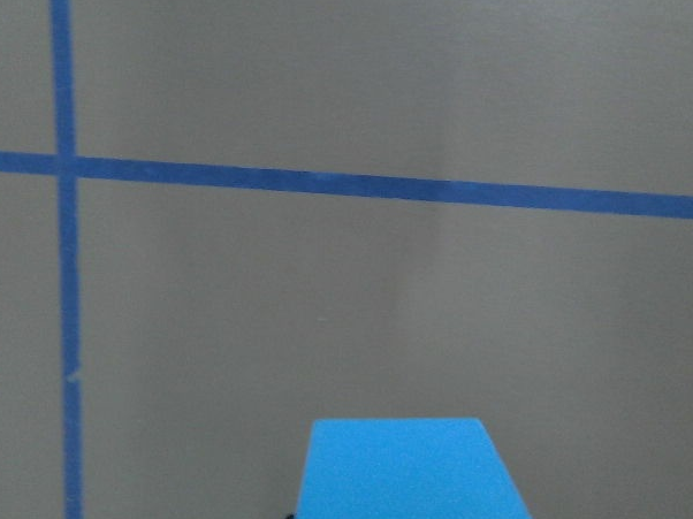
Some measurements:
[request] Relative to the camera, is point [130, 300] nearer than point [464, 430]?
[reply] No
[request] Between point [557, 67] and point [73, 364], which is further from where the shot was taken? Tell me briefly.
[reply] As for point [73, 364] and point [557, 67], the farther away is point [73, 364].
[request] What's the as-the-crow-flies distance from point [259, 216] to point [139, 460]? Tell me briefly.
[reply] Measured in 3D, the distance from point [259, 216] to point [139, 460] is 0.141 metres.
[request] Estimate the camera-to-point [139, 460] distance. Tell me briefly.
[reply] Looking through the camera, point [139, 460] is about 0.275 metres away.
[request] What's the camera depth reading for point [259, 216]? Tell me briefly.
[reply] The camera is separated from point [259, 216] by 0.255 metres.
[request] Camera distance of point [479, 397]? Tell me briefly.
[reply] The camera sees point [479, 397] at a depth of 0.256 metres.
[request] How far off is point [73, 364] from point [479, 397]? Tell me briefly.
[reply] Measured point to point, point [479, 397] and point [73, 364] are 0.204 metres apart.
